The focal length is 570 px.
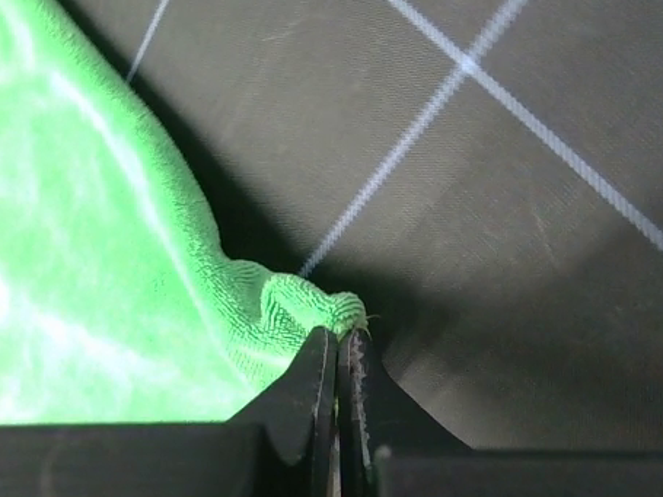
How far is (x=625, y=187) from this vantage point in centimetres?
12.3

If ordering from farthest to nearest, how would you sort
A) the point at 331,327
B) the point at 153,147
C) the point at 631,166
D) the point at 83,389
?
the point at 83,389 → the point at 153,147 → the point at 331,327 → the point at 631,166

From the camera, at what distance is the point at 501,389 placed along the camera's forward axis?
14.3 cm

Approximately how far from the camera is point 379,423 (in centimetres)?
8.3

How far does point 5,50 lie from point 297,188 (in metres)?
0.167

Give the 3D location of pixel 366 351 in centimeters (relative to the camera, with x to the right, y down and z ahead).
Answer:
(0.7, 2.2, 12.0)

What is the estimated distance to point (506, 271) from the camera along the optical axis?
0.461 feet

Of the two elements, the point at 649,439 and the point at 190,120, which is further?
the point at 190,120

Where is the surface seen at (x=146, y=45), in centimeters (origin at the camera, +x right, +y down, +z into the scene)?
(-6.8, -7.4, 21.4)

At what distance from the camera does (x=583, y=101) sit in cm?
12.7

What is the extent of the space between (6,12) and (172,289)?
149mm

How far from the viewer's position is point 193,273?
181mm

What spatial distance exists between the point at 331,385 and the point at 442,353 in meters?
0.058

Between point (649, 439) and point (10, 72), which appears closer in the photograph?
point (649, 439)

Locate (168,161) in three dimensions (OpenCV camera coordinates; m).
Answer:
(-0.055, -0.029, 0.196)

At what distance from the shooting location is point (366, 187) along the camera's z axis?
163 millimetres

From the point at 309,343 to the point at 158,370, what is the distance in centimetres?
10.7

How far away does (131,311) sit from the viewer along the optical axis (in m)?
0.216

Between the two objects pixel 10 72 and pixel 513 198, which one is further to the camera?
pixel 10 72

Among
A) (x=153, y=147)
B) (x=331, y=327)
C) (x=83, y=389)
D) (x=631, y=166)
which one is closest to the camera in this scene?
(x=631, y=166)

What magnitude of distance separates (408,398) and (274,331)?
7.7 centimetres

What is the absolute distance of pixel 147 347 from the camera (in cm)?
21.3

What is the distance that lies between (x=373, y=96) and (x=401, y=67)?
11mm
